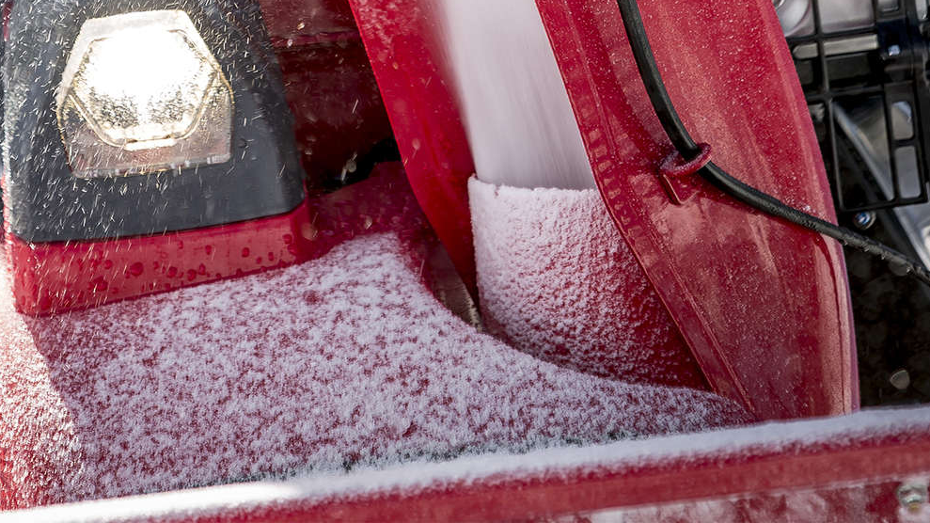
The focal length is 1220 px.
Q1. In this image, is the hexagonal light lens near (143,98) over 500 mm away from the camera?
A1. yes

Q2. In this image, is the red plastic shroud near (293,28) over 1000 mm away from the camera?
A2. no

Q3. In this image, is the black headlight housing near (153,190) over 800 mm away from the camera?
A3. no

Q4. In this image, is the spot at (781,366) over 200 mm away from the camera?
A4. yes

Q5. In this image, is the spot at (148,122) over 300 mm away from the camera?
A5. yes

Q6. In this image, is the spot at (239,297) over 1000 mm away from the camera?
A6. no

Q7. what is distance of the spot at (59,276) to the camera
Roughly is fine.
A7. ~608 mm

